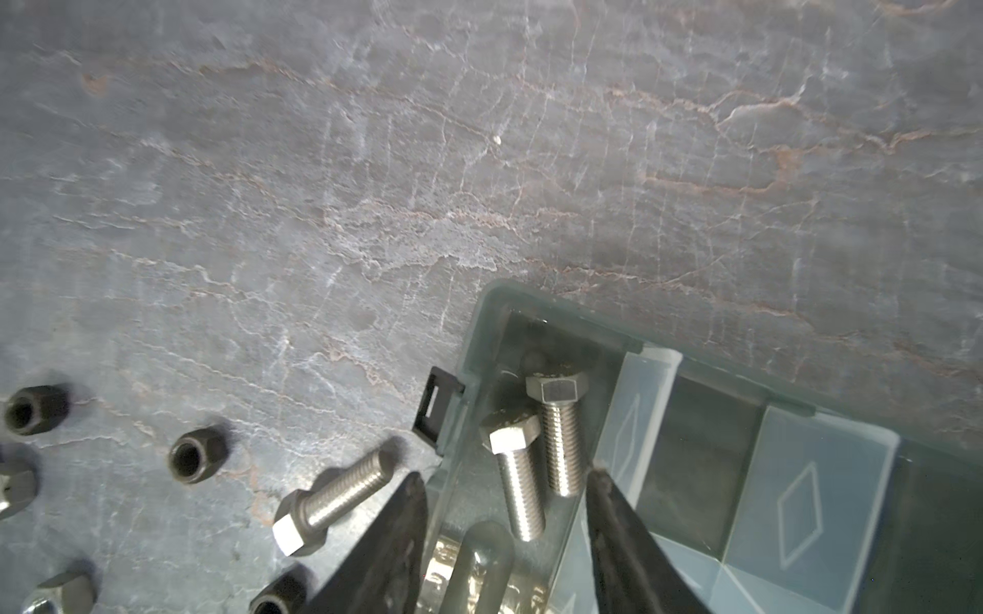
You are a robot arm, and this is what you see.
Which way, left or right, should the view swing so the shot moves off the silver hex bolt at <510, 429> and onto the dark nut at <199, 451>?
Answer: Left
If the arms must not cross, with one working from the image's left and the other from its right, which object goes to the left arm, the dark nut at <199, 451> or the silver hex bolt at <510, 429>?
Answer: The dark nut
